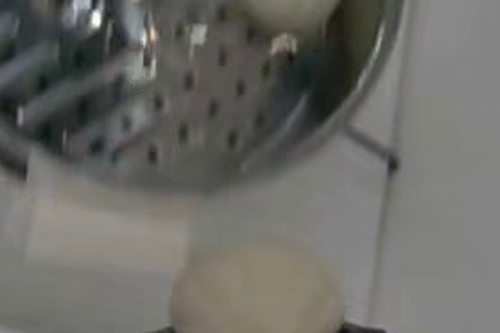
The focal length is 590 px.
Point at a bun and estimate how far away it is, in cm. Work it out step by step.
Location: (257, 301)
Edges: (172, 319), (343, 316)
Apparent size = sqrt((343 - 172)^2 + (319 - 316)^2) = 171 px
Real size ≈ 6.4 cm
Distance from the camera = focal length * real size / apparent size = 590 * 6.4 / 171 = 22.1 cm
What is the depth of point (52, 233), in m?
0.271
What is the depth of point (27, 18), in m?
0.324
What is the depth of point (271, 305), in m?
0.217
